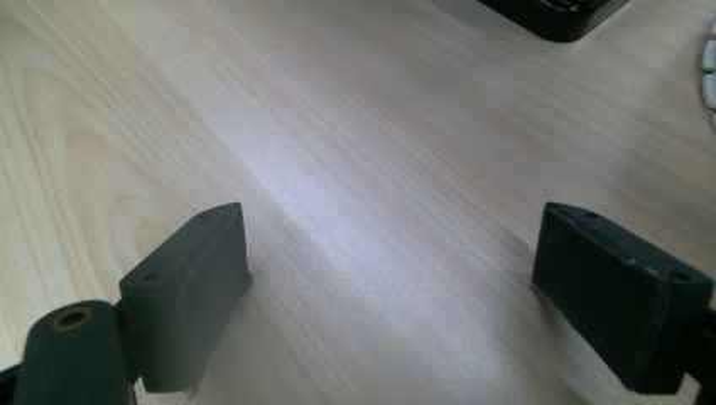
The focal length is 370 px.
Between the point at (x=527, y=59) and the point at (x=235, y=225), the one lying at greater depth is the point at (x=527, y=59).
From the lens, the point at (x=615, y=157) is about 119 millimeters away.
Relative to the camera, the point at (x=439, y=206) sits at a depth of 112 millimeters.
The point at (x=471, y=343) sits 93 millimeters from the camera.
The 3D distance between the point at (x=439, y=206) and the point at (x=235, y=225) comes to 60 millimeters.
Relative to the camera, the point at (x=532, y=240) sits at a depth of 106 millimeters.
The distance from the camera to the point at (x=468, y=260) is 104 millimeters.
